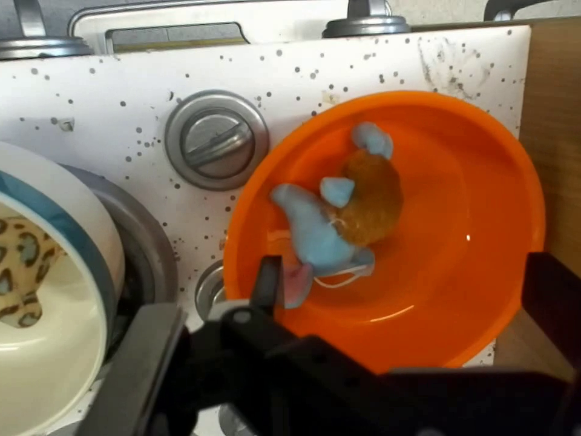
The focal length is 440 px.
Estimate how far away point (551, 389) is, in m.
0.089
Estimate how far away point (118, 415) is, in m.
0.078
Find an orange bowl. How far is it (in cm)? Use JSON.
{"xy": [418, 315], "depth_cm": 28.0}
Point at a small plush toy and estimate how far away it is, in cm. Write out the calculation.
Pixel: (340, 221)
Opposite edges: (288, 220), (401, 207)
Span in pixels = sqrt((401 - 288)^2 + (220 - 207)^2) = 114 px
Real span: about 6.3 cm
Distance from the camera = focal length * real span / span in pixels = 440 * 6.3 / 114 = 24.3 cm
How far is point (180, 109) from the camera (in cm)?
23.4
